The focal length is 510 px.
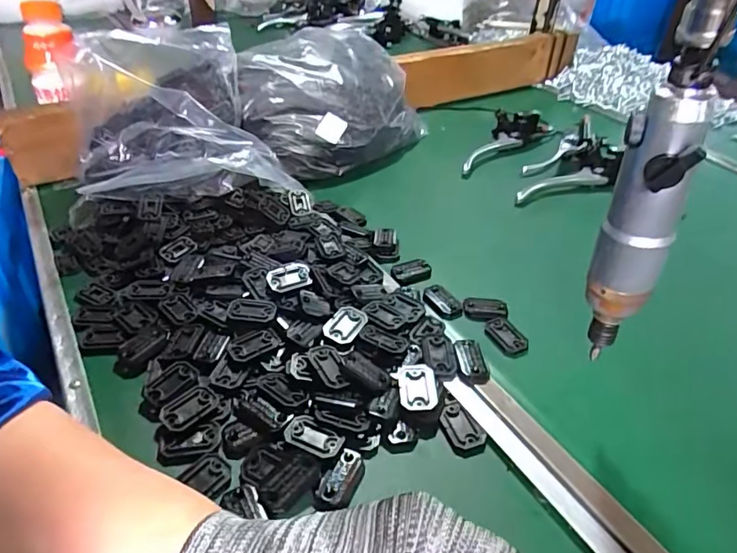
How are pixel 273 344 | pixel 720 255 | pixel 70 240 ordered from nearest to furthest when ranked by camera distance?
pixel 273 344
pixel 70 240
pixel 720 255

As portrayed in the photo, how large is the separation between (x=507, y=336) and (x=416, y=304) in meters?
0.092

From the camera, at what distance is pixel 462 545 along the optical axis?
18.3cm

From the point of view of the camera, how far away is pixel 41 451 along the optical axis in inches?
9.55

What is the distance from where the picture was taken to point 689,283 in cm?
80.1

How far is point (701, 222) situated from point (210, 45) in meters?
0.754

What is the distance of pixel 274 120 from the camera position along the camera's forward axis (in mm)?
651

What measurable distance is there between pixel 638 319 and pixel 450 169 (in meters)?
0.428

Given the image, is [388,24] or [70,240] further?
[388,24]

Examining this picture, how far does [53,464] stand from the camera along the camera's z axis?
0.773 ft

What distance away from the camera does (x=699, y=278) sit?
2.626 ft

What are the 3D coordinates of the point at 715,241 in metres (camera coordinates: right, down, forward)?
(0.525, -0.053, 0.772)

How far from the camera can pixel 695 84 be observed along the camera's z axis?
0.838 ft

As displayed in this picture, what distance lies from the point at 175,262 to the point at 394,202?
1.033ft

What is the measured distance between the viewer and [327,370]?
408 mm

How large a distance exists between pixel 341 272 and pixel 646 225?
0.278m

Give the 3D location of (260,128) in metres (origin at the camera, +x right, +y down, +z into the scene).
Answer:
(-0.138, -0.189, 0.650)

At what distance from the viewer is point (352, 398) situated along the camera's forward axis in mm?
394

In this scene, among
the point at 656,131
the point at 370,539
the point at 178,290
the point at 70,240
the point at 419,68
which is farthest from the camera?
the point at 419,68

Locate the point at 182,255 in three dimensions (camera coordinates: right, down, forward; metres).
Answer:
(-0.194, -0.022, 0.533)

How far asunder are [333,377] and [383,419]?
2.01 inches

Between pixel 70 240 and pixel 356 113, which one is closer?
pixel 70 240

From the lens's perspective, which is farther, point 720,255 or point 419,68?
point 419,68
